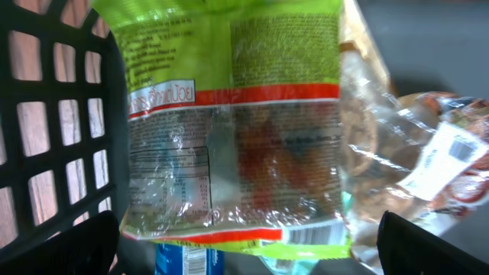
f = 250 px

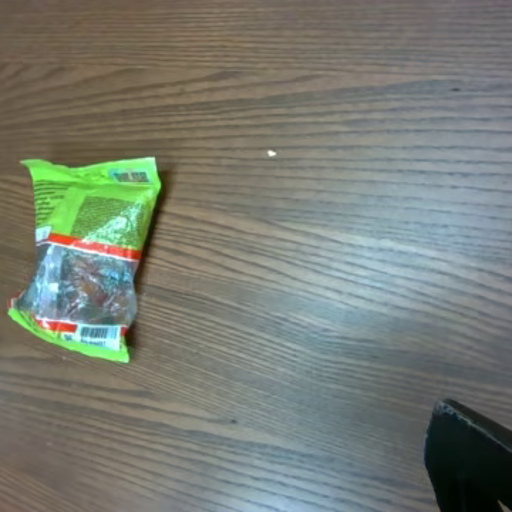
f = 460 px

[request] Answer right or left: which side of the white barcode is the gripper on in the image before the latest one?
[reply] left
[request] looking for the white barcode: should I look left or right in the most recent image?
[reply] left
